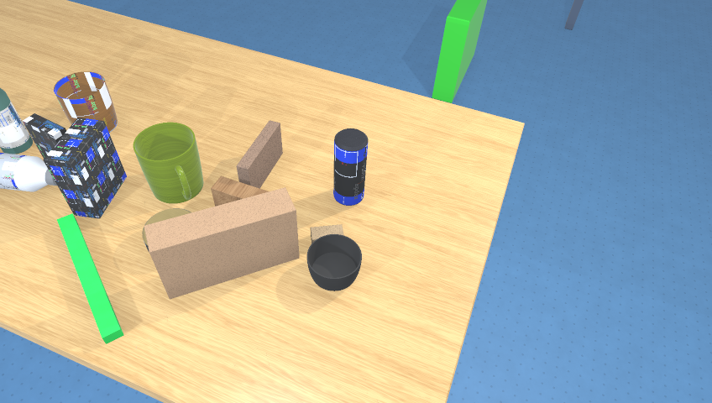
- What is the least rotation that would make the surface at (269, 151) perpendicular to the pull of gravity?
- ~90 deg
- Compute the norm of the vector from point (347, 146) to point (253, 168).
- ~17.1 centimetres
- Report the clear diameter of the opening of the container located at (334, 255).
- ~7.8 centimetres
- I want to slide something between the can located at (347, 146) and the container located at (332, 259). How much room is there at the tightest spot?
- ~9.4 centimetres
